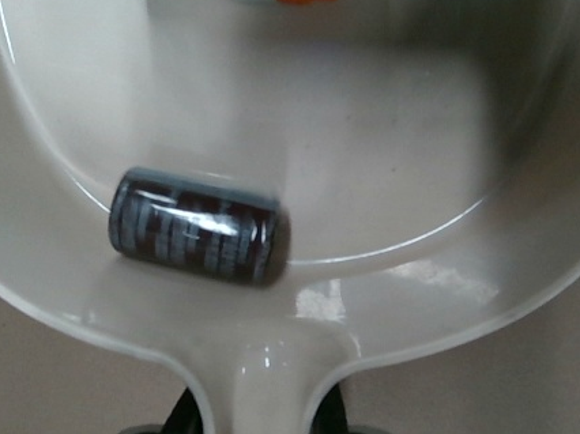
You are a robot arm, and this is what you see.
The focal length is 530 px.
Operator: how far between the beige plastic dustpan near <33, 165> and the dark brown-black cylindrical block near <199, 226>
Robot: About 6.6 centimetres.
Operator: i need the depth for the dark brown-black cylindrical block near <199, 226>
Robot: 18.6 centimetres from the camera.
Operator: Is the beige plastic dustpan near <33, 165> nearer than 37 centimetres to the camera or not?
Robot: Yes.
Operator: If I'm looking through this camera, how far away is the surface at <268, 117>?
Robot: About 19.8 centimetres.
Operator: The surface at <460, 328> closer than 6.3 centimetres to the lens?
Robot: No.
Operator: What's the distance from my viewpoint to the surface at <485, 373>?
Robot: It's 19.5 centimetres away.
Operator: Can you tell how far the surface at <110, 238> is from the camera?
Robot: Around 18.5 centimetres.
Operator: Tell me the distance from the viewpoint to the surface at <21, 369>.
Robot: Its depth is about 20.9 centimetres.
